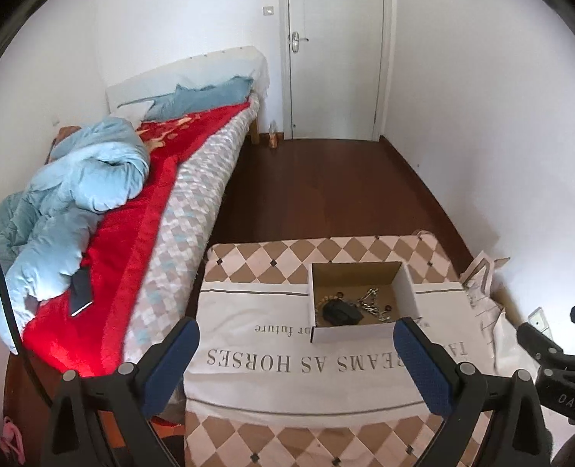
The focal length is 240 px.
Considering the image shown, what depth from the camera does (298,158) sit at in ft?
6.07

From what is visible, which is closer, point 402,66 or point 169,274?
point 169,274

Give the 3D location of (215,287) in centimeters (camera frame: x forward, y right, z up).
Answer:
(45.8, -14.8, -10.8)

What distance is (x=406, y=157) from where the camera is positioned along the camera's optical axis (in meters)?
1.67

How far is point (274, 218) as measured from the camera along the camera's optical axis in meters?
1.32

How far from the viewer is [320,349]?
0.36m

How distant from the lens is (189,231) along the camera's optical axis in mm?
586

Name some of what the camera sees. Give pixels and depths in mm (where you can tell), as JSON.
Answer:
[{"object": "white cardboard box", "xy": [351, 333], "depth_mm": 338}, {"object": "cloth-covered table", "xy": [255, 357], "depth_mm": 353}, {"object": "white door", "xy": [332, 62], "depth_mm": 1610}, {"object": "bed", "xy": [121, 227], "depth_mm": 537}, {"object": "silver chain", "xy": [368, 298]}]

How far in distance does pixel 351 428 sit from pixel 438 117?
1.59 m

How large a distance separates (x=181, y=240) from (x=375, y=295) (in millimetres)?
468

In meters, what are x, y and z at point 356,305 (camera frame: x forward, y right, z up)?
(0.408, 0.127, -0.132)

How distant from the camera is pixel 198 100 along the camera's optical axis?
150.1 centimetres

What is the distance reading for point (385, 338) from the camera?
361mm

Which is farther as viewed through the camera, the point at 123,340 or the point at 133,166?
the point at 133,166

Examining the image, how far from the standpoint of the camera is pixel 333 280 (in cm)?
43.4

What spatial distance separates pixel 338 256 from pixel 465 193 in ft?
3.28

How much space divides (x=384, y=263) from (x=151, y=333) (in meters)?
0.46

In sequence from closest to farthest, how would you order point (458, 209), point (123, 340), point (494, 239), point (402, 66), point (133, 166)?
point (123, 340), point (133, 166), point (494, 239), point (458, 209), point (402, 66)
